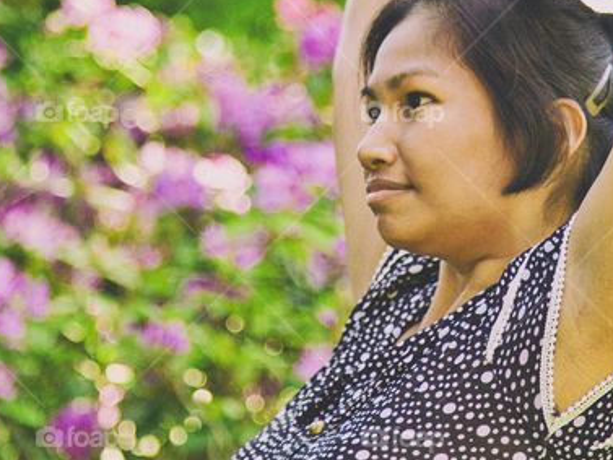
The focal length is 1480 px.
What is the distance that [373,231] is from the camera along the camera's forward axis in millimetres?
1824

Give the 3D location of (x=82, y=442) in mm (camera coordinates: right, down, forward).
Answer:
(-397, 376, 2677)

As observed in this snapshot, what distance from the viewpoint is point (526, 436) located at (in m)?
1.31

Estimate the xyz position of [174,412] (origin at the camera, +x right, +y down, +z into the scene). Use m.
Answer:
(-0.24, 0.33, 2.74)

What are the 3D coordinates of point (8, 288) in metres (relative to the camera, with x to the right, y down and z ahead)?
(-0.54, 0.11, 2.74)

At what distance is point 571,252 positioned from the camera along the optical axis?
1252mm

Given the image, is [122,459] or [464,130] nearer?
[464,130]

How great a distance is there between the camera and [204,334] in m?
2.70

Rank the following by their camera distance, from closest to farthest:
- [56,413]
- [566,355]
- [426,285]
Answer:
1. [566,355]
2. [426,285]
3. [56,413]

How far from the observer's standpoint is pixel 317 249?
283 centimetres

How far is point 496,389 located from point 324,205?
162 cm

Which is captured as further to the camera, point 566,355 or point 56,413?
point 56,413

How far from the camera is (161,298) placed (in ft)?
9.45

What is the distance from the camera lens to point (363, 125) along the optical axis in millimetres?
1885

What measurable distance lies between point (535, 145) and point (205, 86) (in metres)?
1.82

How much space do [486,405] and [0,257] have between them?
1.69m

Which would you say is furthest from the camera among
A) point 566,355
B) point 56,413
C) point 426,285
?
point 56,413

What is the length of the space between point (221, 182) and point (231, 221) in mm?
98

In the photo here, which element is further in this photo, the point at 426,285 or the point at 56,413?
the point at 56,413

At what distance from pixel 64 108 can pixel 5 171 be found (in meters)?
0.21

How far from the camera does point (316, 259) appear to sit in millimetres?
2853

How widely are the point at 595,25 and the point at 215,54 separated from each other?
6.19 feet

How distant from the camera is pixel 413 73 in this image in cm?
144
